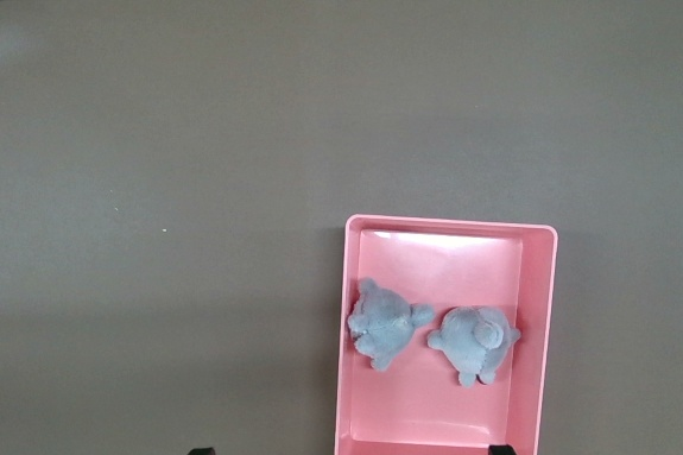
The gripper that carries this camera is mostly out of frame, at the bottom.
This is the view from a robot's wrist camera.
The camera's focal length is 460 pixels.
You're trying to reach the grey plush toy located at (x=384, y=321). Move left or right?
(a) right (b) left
a
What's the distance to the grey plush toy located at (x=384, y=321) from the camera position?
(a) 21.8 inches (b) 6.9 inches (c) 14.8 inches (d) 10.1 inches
a
